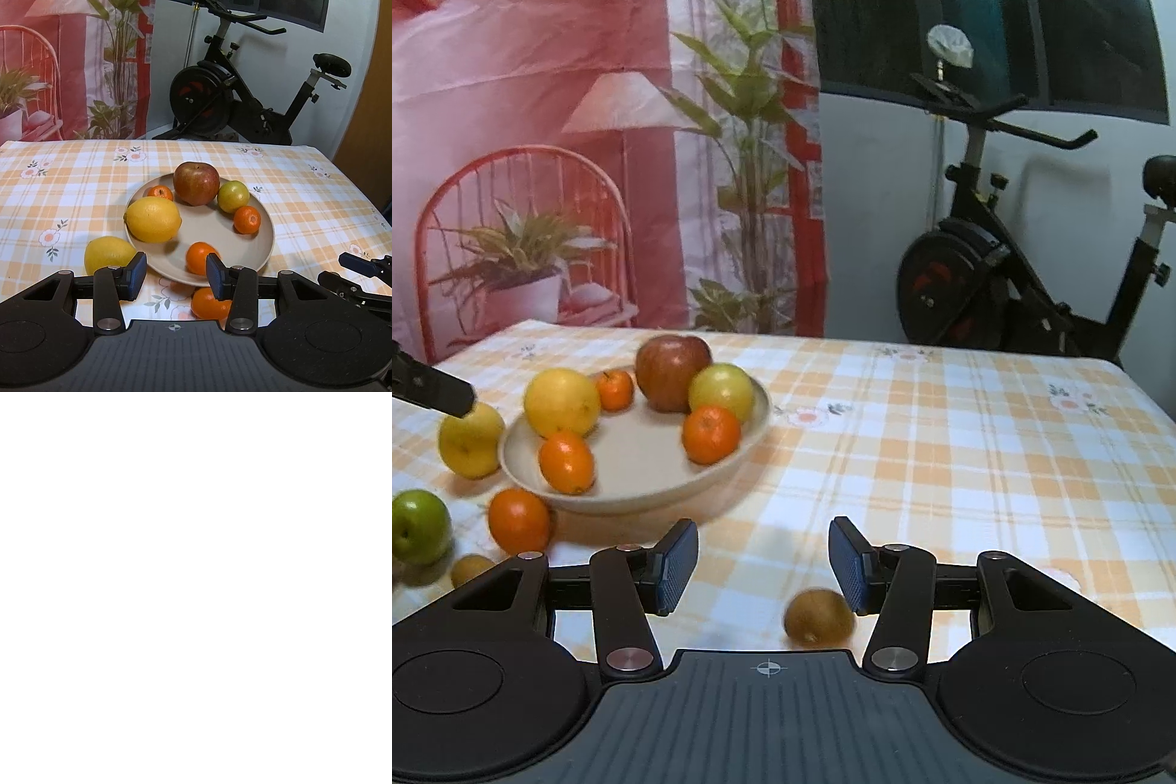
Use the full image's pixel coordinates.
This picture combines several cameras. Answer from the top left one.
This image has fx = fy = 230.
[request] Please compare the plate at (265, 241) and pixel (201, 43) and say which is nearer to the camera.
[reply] I'd say the plate at (265, 241).
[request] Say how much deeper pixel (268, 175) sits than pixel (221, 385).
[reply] It's 15.9 inches farther away.
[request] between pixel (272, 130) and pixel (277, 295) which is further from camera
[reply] It's pixel (272, 130).
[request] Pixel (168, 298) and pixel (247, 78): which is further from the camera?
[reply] Pixel (247, 78), it's more distant.
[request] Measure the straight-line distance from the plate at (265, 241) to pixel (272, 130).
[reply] They're about 40.9 inches apart.
